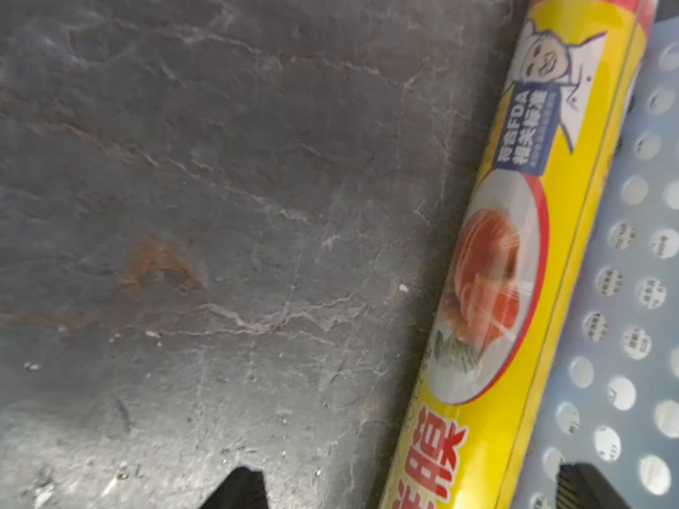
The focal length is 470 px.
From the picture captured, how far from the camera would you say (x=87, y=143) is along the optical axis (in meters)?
0.119

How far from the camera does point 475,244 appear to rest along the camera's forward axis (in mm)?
139

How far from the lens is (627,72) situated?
0.424ft

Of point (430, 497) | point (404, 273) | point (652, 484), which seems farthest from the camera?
point (404, 273)

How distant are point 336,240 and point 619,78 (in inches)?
3.83

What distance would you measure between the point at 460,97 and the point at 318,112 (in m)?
0.052

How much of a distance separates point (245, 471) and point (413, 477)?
0.064 meters

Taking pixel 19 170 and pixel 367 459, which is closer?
pixel 19 170

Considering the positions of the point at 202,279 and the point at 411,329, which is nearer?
the point at 202,279

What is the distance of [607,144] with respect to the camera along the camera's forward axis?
13.0 centimetres

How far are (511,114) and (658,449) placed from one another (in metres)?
0.097

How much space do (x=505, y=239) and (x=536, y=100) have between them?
0.041 meters

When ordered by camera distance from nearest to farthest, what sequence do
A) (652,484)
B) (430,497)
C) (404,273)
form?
(652,484) < (430,497) < (404,273)

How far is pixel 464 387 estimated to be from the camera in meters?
0.135

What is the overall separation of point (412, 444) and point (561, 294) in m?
0.062

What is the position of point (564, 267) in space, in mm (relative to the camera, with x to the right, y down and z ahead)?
(67, 4, 131)

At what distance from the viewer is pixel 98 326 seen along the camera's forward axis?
126 mm

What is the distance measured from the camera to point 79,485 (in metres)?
0.131

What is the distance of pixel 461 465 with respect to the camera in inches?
5.26

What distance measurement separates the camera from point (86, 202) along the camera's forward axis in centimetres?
12.1

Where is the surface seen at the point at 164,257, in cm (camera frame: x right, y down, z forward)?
(-4.4, 0.0, 12.9)

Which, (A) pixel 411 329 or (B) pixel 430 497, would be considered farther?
(A) pixel 411 329

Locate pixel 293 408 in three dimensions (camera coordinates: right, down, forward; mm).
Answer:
(-13, 44, 150)
